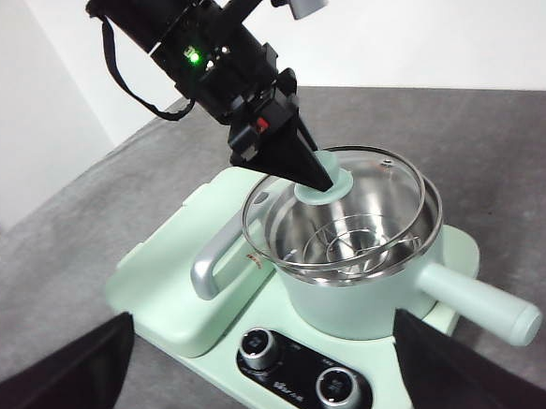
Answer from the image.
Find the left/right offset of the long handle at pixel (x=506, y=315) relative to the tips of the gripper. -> Roughly 16.2 cm right.
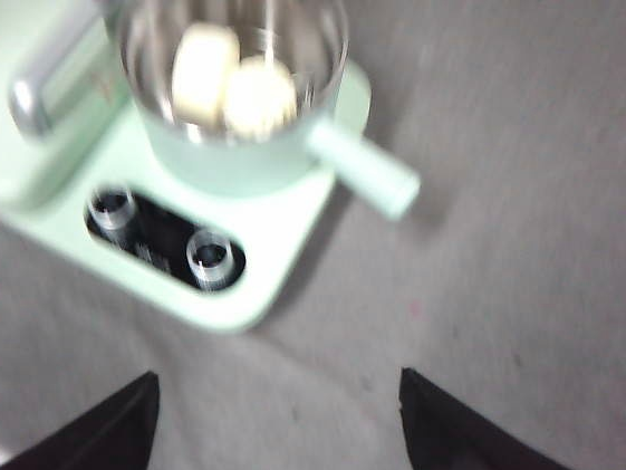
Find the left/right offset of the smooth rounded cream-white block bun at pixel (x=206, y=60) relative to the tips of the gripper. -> Roughly 5.2 cm left.
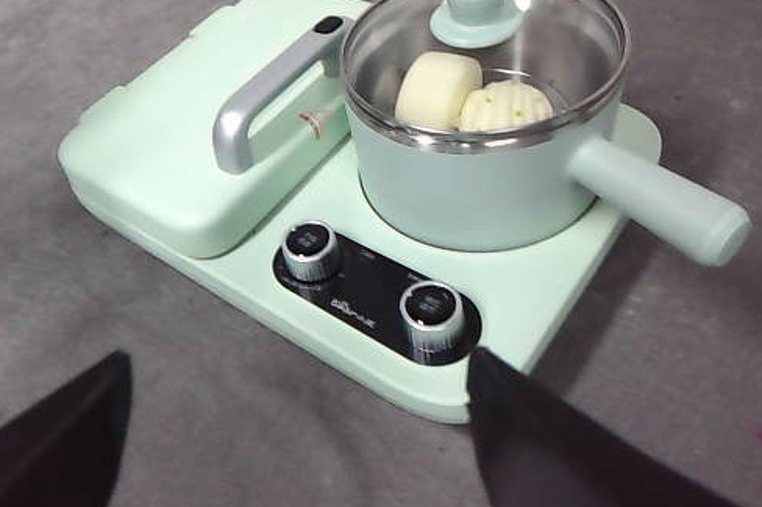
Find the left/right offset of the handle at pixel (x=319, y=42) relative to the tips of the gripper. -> Roughly 1.6 cm right.
